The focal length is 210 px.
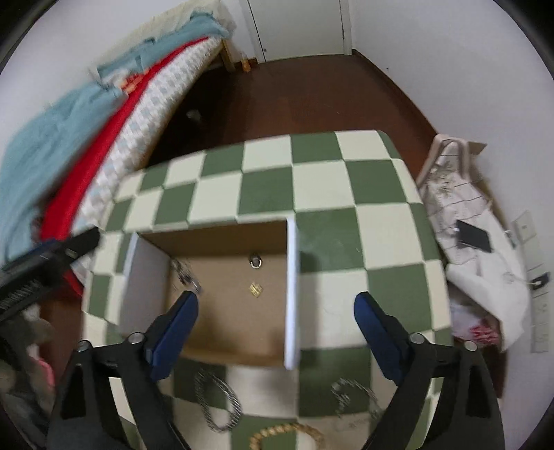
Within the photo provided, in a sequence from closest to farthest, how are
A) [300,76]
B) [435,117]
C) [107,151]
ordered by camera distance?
[107,151] → [435,117] → [300,76]

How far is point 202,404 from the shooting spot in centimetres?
17.5

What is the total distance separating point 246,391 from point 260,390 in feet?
0.052

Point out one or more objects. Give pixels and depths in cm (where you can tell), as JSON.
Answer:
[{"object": "gold bracelet", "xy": [287, 434]}, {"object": "silver bracelet", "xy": [215, 398]}, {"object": "silver ring", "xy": [256, 262]}, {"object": "green-and-cream checked table", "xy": [322, 180], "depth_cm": 27.2}, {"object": "open cardboard box", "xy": [221, 315], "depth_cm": 21.9}, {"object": "silver chain", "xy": [184, 273]}]

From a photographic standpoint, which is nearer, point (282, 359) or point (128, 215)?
point (282, 359)

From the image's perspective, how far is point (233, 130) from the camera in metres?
1.072

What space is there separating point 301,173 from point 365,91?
1289 mm

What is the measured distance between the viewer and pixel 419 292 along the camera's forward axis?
188mm

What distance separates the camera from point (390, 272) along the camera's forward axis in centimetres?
20.5

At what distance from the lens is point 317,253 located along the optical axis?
231 mm

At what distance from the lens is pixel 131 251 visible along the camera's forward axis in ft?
0.643

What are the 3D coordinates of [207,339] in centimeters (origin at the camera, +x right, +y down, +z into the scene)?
(-7.6, 11.6, 21.0)

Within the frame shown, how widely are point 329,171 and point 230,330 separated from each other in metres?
0.235

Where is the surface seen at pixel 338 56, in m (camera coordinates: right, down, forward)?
(0.601, -1.701, 1.432)

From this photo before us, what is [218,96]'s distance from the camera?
52.58 inches

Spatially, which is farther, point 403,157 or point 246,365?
point 403,157

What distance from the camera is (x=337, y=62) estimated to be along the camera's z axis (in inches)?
53.30

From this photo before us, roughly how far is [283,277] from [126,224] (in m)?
0.296
